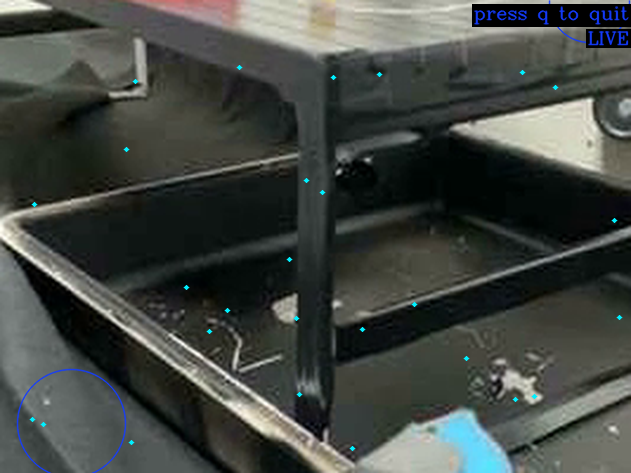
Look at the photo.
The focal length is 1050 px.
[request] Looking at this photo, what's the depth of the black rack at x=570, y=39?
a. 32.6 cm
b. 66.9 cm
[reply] a. 32.6 cm
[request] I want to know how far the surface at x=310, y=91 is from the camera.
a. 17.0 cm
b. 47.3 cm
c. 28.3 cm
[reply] c. 28.3 cm
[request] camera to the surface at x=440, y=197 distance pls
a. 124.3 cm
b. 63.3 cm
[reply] b. 63.3 cm
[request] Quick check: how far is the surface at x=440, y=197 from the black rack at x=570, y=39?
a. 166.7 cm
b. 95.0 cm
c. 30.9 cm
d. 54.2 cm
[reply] c. 30.9 cm
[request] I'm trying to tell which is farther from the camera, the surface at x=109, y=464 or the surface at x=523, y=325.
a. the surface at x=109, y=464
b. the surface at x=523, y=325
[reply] b. the surface at x=523, y=325
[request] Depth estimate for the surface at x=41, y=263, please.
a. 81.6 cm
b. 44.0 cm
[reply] b. 44.0 cm
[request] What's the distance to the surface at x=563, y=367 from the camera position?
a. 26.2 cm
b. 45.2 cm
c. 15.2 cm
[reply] b. 45.2 cm
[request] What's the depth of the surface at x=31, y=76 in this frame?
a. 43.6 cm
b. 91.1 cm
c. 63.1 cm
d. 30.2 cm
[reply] b. 91.1 cm
